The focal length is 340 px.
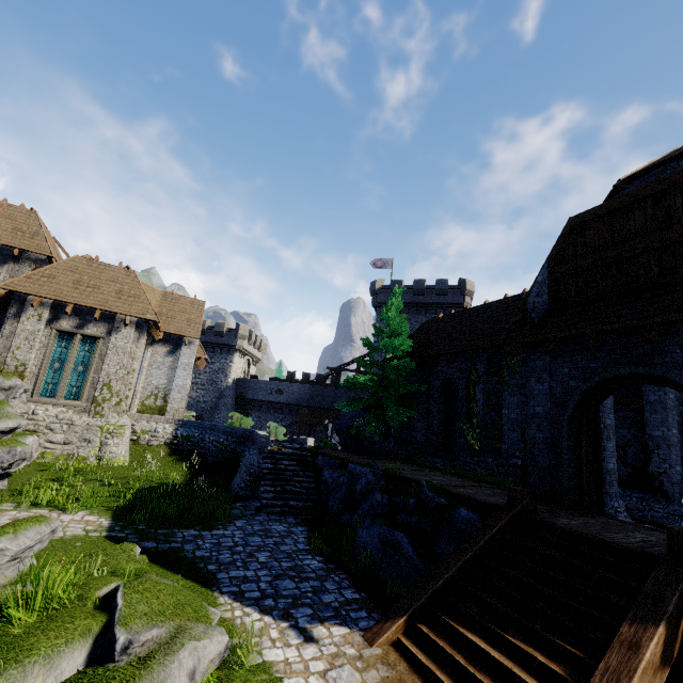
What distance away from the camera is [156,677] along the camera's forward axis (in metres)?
4.41

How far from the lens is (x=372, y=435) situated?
712 inches

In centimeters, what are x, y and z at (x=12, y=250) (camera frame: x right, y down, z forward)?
(-1887, -523, 1958)

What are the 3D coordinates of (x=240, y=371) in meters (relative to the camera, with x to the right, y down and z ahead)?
(-13.66, 4.12, 46.25)

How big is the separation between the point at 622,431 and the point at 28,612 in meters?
20.7

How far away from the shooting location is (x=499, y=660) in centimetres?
507

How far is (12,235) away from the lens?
19641mm

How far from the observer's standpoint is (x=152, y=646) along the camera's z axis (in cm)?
486

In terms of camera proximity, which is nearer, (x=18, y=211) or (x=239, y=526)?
(x=239, y=526)

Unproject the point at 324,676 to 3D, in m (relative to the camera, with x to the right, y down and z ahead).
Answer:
(-0.25, 5.02, 5.13)

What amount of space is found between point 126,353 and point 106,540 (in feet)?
41.1

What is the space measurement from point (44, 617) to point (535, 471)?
11.7 meters

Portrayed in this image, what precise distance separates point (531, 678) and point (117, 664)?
18.5 feet

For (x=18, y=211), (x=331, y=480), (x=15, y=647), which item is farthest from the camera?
(x=18, y=211)

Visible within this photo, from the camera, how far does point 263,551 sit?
30.2 feet

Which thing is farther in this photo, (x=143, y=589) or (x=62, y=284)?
(x=62, y=284)

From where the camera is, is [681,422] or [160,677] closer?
[160,677]

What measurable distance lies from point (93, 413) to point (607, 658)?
21.0 metres

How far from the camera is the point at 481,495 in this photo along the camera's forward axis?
9.90 m

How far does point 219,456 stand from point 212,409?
84.6ft

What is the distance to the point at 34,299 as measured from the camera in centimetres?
1700

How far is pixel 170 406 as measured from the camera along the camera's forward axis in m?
22.1

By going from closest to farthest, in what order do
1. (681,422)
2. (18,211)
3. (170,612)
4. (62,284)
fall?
(170,612), (681,422), (62,284), (18,211)
